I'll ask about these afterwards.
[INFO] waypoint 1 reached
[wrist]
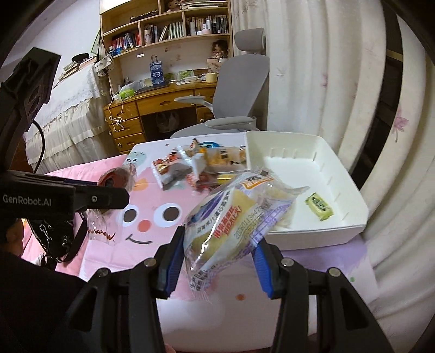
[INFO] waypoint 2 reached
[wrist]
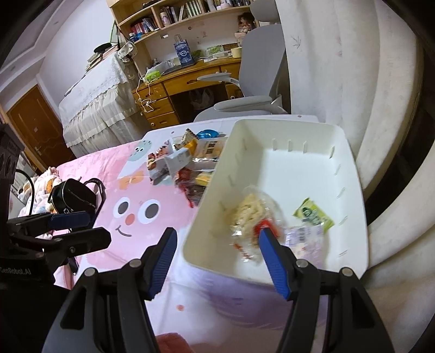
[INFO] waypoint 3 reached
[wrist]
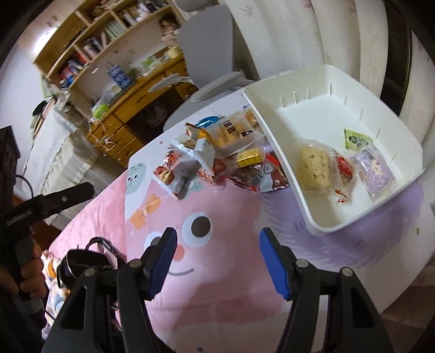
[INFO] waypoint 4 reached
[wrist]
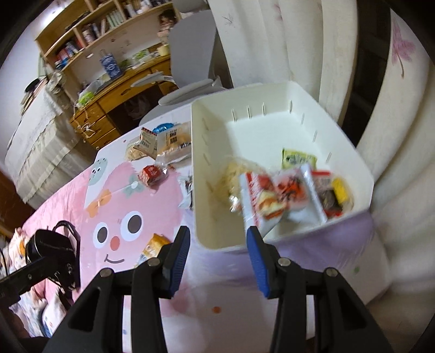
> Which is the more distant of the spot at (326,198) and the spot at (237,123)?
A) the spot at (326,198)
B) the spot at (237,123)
B
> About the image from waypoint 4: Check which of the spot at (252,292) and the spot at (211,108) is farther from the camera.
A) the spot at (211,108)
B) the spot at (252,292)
A
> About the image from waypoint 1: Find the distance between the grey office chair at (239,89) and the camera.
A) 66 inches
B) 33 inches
B
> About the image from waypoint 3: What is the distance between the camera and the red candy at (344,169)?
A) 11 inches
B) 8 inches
B
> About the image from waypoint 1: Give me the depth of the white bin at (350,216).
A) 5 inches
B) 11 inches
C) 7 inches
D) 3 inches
B
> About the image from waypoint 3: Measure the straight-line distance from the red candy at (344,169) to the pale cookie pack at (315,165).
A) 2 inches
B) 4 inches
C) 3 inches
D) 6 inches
A
